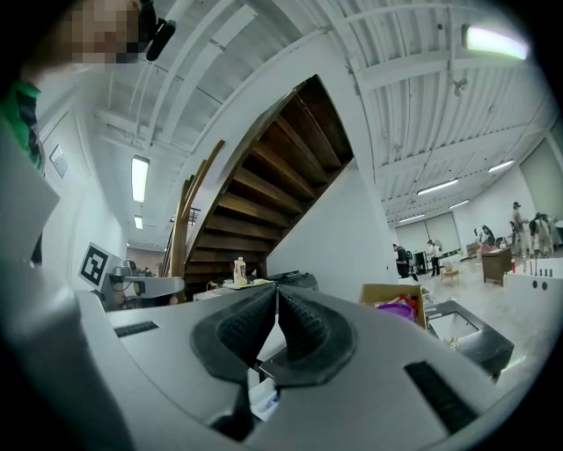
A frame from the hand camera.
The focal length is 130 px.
Distance between the point at (295, 210) and the point at (350, 125) please
(Unit: meters) Answer in JSON.
=> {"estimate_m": 1.20}
Estimate the distance between the camera and the point at (228, 121). (Unit: meters) Answer in JSON.
=> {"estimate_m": 0.91}
Taking depth into account, what's the distance between the point at (291, 185) and the point at (327, 241)? (Unit: meters) Answer in JSON.
=> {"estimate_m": 0.84}
I need to know which of the point at (291, 185) and the point at (350, 125) is farther from the camera. Answer in JSON.
=> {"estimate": "point at (291, 185)"}
distance from camera to the point at (295, 210)? (Unit: meters) Answer in JSON.
=> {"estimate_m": 1.80}
Next, the distance between the point at (306, 247) and the point at (228, 121). (Unit: meters) Answer in JSON.
=> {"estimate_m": 1.70}
